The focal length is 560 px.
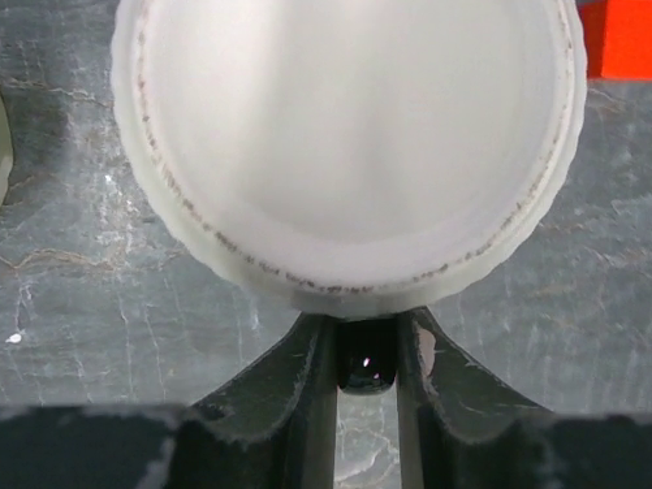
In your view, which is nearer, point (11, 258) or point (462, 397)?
point (462, 397)

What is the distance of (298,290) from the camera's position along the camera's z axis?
0.099 metres

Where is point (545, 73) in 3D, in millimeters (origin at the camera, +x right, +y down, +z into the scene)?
(38, -30, 94)

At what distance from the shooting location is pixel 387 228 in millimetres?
100

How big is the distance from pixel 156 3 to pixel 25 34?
0.113m

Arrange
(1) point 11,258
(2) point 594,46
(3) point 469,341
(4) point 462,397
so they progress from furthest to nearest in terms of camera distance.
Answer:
1. (3) point 469,341
2. (1) point 11,258
3. (2) point 594,46
4. (4) point 462,397

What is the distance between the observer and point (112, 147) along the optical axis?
0.189 metres

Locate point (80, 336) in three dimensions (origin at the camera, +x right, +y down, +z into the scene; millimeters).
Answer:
(-85, 32, 204)

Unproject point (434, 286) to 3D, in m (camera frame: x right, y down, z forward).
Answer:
(0.020, 0.008, 0.100)

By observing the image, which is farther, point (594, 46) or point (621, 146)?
point (621, 146)

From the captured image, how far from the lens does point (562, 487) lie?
31 mm

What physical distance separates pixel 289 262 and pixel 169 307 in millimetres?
118

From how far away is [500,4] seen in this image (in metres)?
0.093

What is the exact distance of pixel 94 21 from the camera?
179 millimetres

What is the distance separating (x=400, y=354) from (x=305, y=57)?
0.176 ft

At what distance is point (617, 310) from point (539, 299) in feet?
0.115

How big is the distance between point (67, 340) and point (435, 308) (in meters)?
0.132

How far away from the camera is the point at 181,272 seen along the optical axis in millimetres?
201

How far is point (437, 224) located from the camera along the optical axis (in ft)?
0.327

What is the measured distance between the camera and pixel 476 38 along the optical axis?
94 millimetres

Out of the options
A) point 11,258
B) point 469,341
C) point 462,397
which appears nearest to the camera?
point 462,397

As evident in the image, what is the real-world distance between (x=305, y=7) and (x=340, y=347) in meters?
0.060
